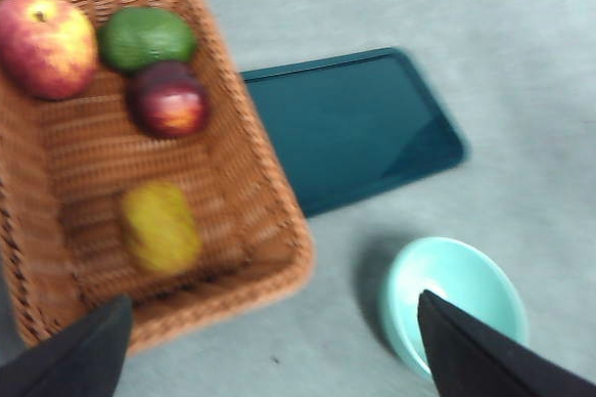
Should the TCP slide left or right to align with the golden-brown fruit? Tell me briefly. Answer: The answer is left.
Looking at this photo, what's the depth of the golden-brown fruit? Tell me briefly. Answer: Depth: 32.0 centimetres.
